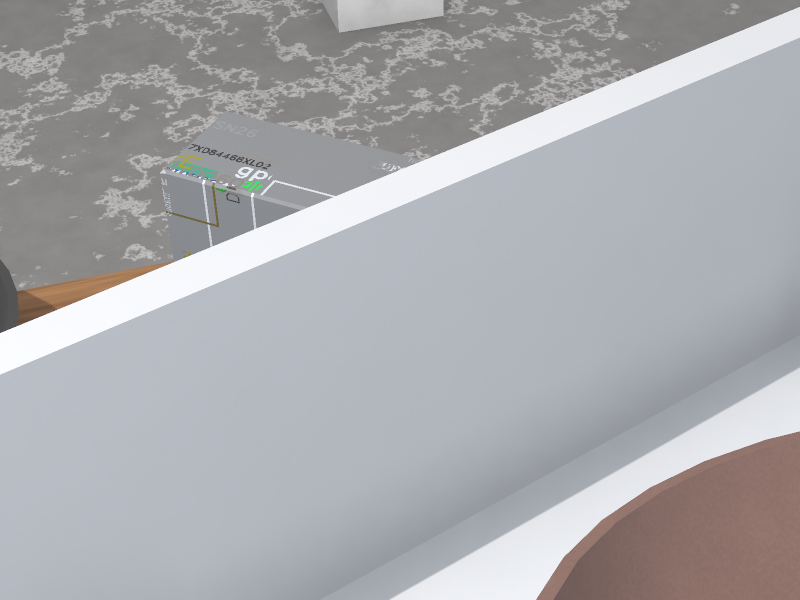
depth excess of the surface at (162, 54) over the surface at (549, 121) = 1791 mm
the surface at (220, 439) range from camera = 322 mm
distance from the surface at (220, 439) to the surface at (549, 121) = 110 mm
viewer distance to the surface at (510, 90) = 2032 mm
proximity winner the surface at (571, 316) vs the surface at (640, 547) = The surface at (640, 547)
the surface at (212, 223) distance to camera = 383 mm
